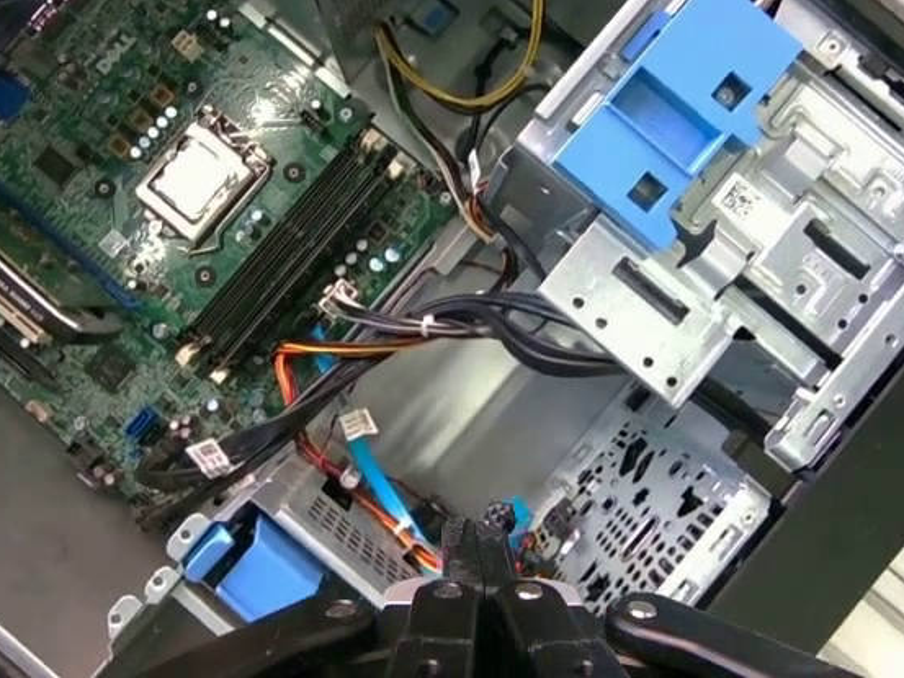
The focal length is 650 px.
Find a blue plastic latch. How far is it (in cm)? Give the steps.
Location: (685, 102)
Endpoints: (599, 203), (762, 11)
Size in the image = sqrt((762 - 599)^2 + (203 - 11)^2) = 252 px
Physical size: about 8.2 cm
Depth = focal length * physical size / size in the image = 650 * 8.2 / 252 = 21.2 cm
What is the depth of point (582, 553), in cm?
29.2
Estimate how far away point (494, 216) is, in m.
0.29
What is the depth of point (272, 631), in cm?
9.7
